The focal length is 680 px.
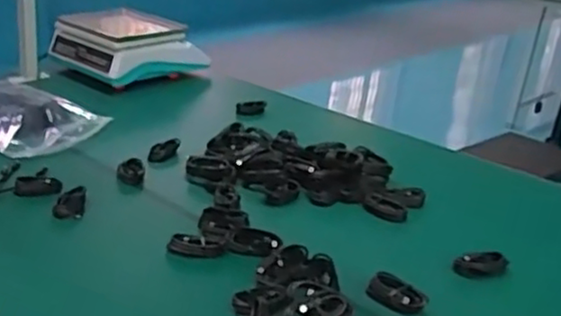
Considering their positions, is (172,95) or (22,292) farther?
(172,95)

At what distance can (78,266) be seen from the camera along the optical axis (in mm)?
858

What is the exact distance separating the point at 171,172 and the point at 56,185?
20.2cm

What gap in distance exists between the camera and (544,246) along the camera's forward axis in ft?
3.17

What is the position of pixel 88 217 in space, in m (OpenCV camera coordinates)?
(-0.283, 0.087, 0.976)

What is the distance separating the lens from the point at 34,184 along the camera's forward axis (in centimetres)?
102.2

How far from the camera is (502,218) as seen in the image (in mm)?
1041

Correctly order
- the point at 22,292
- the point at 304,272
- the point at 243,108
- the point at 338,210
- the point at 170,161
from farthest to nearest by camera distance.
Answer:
the point at 243,108
the point at 170,161
the point at 338,210
the point at 304,272
the point at 22,292

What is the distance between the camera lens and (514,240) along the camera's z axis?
3.249 feet

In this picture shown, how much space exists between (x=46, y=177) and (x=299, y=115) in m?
0.60

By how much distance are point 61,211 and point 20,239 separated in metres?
0.09

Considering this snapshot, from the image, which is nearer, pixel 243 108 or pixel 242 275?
pixel 242 275

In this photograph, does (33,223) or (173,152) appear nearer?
(33,223)

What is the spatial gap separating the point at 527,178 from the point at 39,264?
2.432 ft

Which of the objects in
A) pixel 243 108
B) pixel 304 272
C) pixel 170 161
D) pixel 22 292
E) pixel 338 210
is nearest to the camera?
pixel 22 292

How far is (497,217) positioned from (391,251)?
0.17 metres

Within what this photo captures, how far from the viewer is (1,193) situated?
0.99 m

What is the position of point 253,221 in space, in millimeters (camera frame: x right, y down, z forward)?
(-41, 95, 1022)

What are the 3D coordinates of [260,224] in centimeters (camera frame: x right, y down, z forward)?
(-3.0, 10.0, 102.4)

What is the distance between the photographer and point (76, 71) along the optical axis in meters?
1.60

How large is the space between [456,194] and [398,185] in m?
0.09

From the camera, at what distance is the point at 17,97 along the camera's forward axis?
1.30m

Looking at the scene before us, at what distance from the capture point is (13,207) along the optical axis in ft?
3.15
